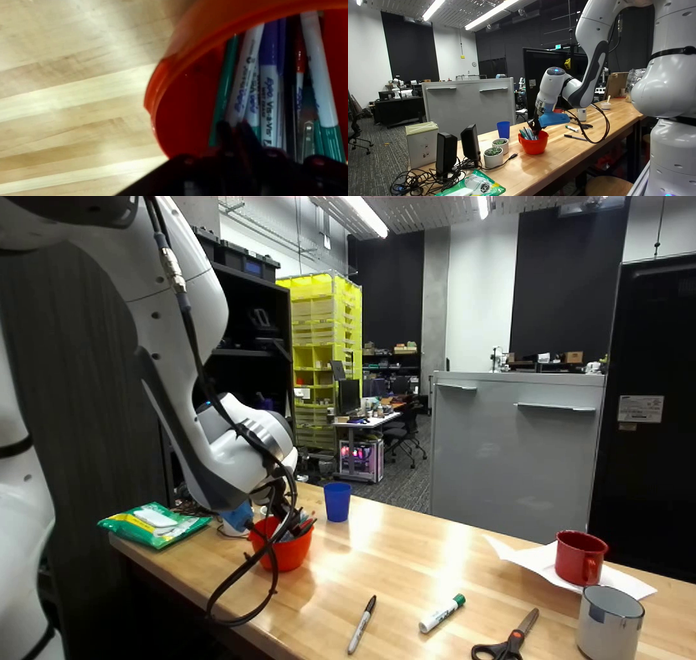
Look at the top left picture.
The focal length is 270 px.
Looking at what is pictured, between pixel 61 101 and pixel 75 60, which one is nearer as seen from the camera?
pixel 75 60

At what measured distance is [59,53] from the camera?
0.671 feet

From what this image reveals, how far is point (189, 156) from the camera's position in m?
0.118

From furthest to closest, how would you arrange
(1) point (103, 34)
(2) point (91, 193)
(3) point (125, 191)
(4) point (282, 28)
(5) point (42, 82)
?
1. (2) point (91, 193)
2. (5) point (42, 82)
3. (1) point (103, 34)
4. (4) point (282, 28)
5. (3) point (125, 191)

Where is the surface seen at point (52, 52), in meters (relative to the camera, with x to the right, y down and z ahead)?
(-0.087, -0.032, 0.204)

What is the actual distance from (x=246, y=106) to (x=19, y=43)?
16.0 centimetres

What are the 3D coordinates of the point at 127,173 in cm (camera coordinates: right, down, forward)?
(-5.8, 9.4, 33.9)

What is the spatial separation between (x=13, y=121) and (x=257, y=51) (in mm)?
227

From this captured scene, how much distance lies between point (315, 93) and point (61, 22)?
16.5cm

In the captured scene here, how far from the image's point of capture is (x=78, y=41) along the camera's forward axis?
0.646ft

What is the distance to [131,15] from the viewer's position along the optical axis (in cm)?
18.3

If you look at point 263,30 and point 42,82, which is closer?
point 263,30

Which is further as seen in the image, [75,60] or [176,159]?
[75,60]

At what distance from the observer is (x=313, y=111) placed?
158mm

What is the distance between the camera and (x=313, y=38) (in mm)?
153

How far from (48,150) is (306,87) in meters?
0.260

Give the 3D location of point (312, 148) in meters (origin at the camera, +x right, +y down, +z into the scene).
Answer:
(0.082, 0.030, 0.158)

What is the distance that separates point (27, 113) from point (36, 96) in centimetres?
2.7

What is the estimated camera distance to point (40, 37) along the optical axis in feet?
0.638

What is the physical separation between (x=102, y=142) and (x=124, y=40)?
13.2cm

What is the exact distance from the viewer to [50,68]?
214 mm

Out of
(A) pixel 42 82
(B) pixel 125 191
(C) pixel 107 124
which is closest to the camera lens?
(B) pixel 125 191

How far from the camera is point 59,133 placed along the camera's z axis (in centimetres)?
27.4
